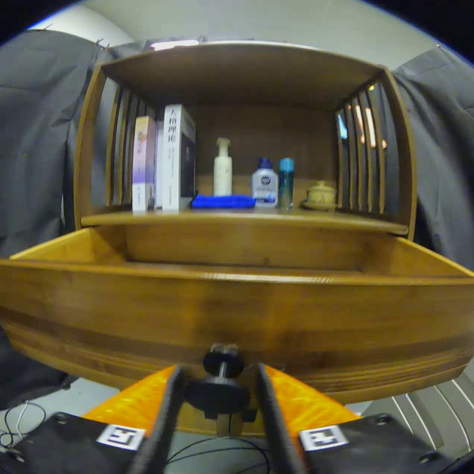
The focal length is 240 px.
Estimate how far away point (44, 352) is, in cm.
17.6
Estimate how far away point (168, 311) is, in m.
0.143
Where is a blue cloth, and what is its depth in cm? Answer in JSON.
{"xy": [222, 201], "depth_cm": 50.1}
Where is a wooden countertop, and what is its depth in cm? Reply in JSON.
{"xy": [355, 223], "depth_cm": 32.2}
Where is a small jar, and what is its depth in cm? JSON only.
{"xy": [320, 195], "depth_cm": 53.6}
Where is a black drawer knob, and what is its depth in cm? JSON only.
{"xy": [218, 389], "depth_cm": 11.9}
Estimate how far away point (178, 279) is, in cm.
13.5
